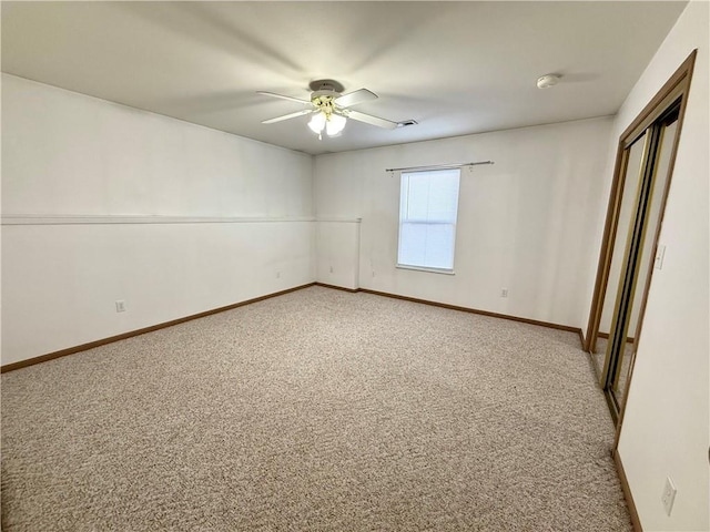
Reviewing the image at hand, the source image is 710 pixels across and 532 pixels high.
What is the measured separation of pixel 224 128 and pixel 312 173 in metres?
1.86

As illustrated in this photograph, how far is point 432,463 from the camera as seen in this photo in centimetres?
159

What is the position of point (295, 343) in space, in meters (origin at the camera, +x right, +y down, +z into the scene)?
(-0.62, 0.81, 3.08)

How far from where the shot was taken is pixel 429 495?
1412 mm

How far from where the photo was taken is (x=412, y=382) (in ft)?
7.77

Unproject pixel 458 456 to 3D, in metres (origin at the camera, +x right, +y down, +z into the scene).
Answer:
(0.58, 1.07, 1.65)

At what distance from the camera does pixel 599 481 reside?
1.49m

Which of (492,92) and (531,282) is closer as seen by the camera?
(492,92)

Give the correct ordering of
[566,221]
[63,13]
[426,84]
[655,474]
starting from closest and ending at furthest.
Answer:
[655,474] < [63,13] < [426,84] < [566,221]

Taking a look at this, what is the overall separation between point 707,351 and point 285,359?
2.57m

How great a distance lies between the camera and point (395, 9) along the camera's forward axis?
150 centimetres

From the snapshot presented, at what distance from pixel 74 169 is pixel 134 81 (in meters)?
1.04

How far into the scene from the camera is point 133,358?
268 centimetres

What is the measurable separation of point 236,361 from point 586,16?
10.9 feet

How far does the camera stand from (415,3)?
145cm

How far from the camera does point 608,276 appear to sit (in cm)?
275

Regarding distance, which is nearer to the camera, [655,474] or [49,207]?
[655,474]

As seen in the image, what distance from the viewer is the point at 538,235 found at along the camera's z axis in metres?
3.51

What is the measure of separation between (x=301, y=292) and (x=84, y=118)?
3.37m

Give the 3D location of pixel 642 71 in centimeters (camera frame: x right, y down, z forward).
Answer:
(201, -136, 205)

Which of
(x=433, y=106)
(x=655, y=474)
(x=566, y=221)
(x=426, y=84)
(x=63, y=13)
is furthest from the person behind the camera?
(x=566, y=221)

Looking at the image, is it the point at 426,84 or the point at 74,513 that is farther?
the point at 426,84

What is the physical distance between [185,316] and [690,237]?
4272mm
